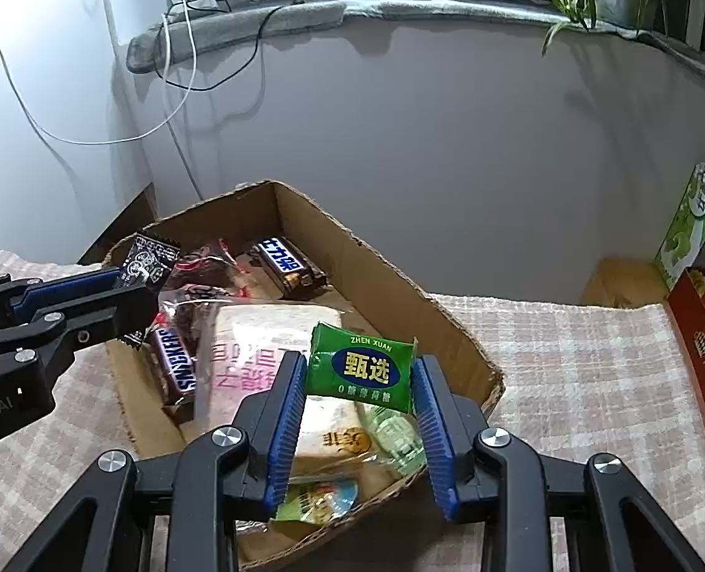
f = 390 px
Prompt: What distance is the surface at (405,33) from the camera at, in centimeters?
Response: approximately 46.7 centimetres

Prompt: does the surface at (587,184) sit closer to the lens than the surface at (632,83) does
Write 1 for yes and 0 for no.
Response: 0

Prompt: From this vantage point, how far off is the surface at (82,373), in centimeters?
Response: approximately 25.3 centimetres

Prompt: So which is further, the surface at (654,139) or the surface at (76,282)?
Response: the surface at (654,139)

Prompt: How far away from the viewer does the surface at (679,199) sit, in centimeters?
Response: approximately 52.9 centimetres

